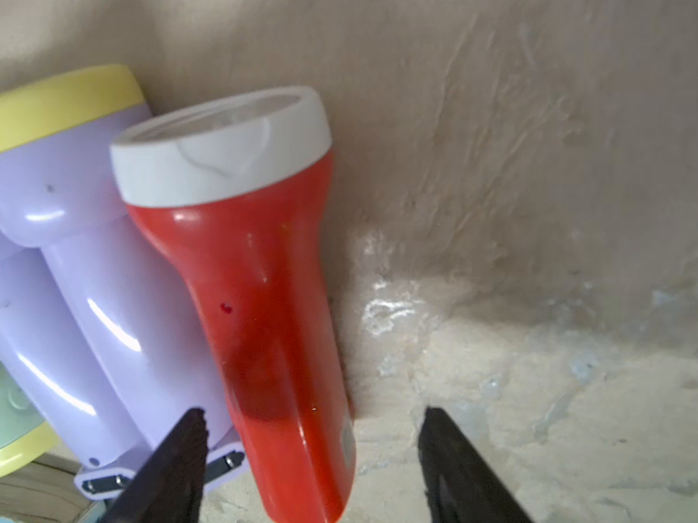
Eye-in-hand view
Is the red flashlight near (223, 168) leftward or rightward of the gripper?

left

Depth of the red flashlight near (223, 168) from the viewer, in centimetres? Digits only.

7.1

